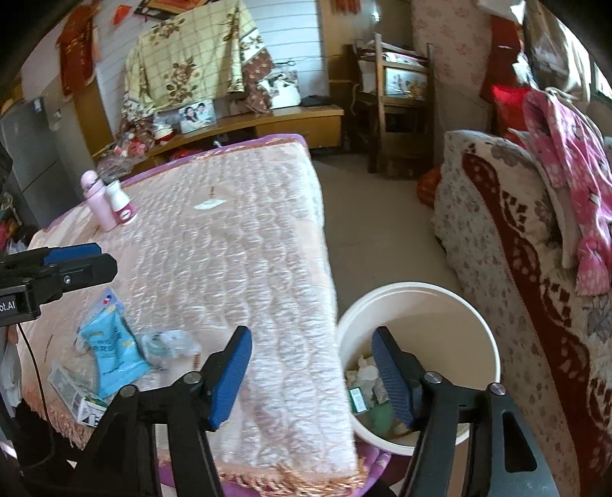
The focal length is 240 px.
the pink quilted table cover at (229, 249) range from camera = 32.9 centimeters
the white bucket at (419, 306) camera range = 38.0 centimeters
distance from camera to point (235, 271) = 29.9 centimeters
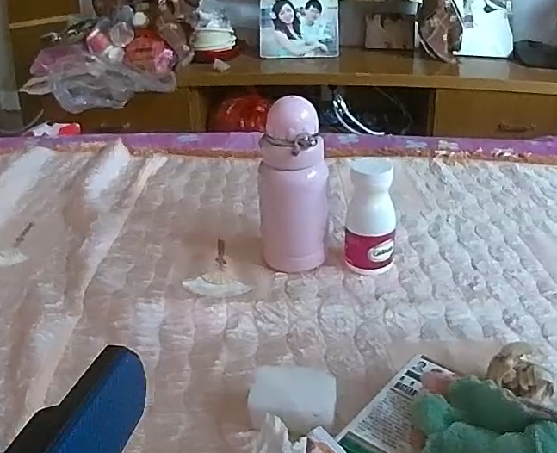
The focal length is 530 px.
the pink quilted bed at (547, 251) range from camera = 53.2 centimeters
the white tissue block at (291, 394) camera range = 35.0 centimeters
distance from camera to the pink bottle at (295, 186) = 48.4 centimeters
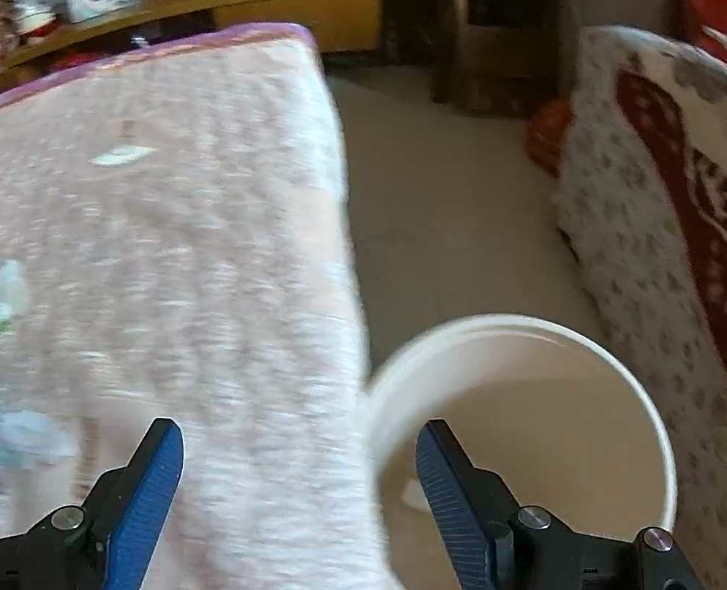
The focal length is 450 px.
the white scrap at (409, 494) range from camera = 47.1 centimeters
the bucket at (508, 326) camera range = 36.9 centimeters
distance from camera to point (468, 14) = 117.6 centimeters
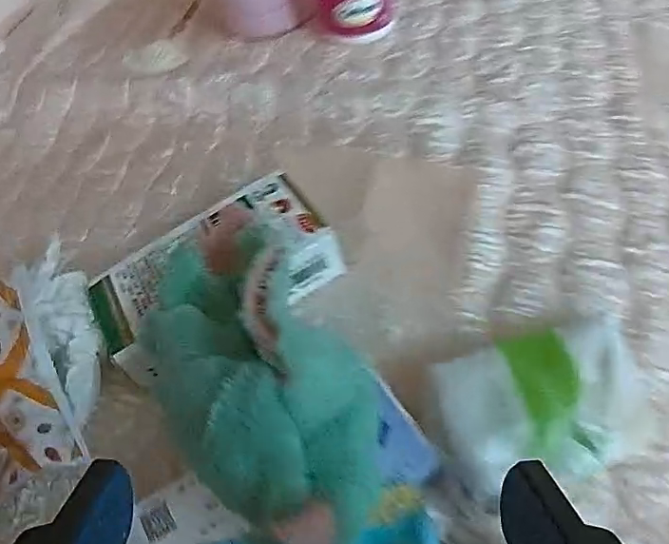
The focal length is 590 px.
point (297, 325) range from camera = 16.7 centimeters
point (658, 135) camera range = 27.4 centimeters
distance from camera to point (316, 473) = 14.8 centimeters
